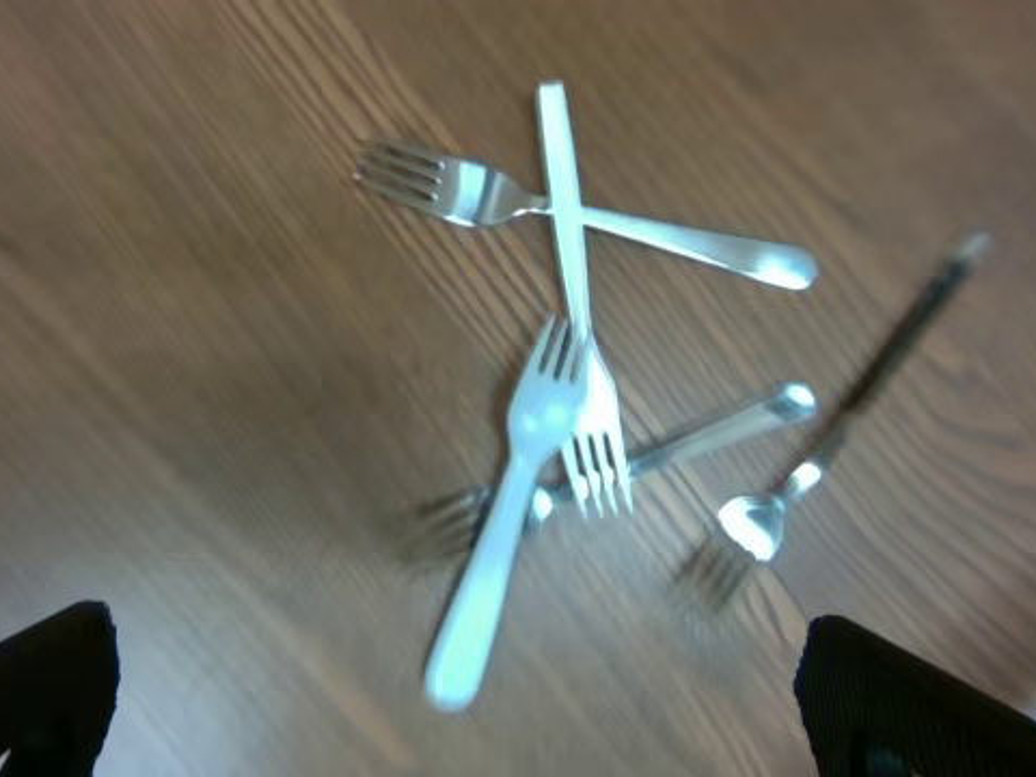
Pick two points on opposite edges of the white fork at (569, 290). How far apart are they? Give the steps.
Real size ≈ 17.3 cm
Endpoints: (539, 86), (602, 511)
Apparent size = √((602 − 539)² + (511 − 86)²) = 430 px
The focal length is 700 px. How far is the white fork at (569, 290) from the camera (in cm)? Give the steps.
Distance = focal length × real size / apparent size = 700 × 17.3 / 430 = 28.2 cm
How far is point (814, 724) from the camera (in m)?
0.092
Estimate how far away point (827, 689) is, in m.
0.089
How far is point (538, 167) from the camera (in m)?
0.287
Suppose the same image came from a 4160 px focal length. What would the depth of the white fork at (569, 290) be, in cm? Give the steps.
Distance = focal length × real size / apparent size = 4160 × 17.3 / 430 = 167.4 cm
